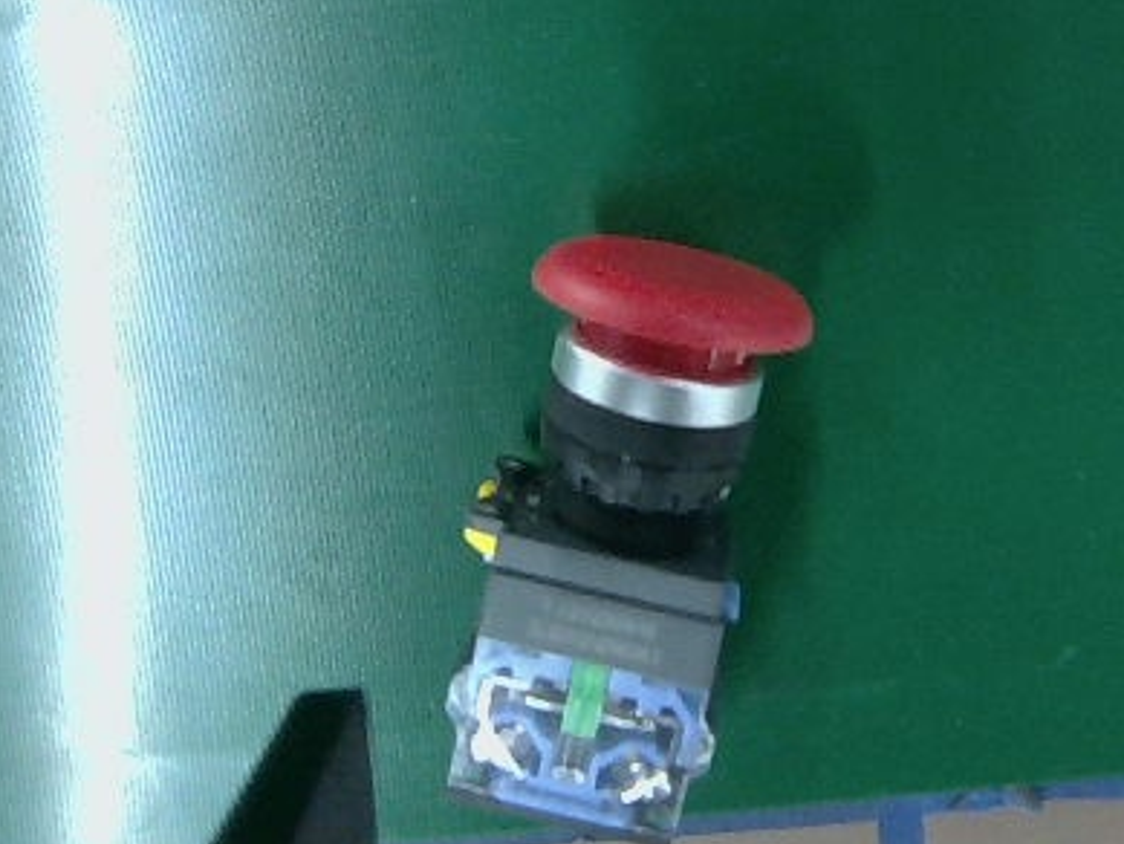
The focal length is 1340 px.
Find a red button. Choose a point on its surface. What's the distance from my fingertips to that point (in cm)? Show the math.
Where the fingertips would meet: pixel (769, 709), depth ≈ 16.0 cm
Red button: pixel (674, 310), depth ≈ 18.0 cm
Forward = object depth − fingertip depth = 18.0 − 16.0 = 2.0 cm
Right of the fingertips ≈ -1.1 cm
Down from the fingertips ≈ -4.6 cm
Distance = √(forward² + right² + down²) = √(2.0² + (-1.1)² + (-4.6)²) = 5.1 cm
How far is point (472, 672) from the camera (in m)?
0.186
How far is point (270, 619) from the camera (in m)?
0.211
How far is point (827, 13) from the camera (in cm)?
19.6
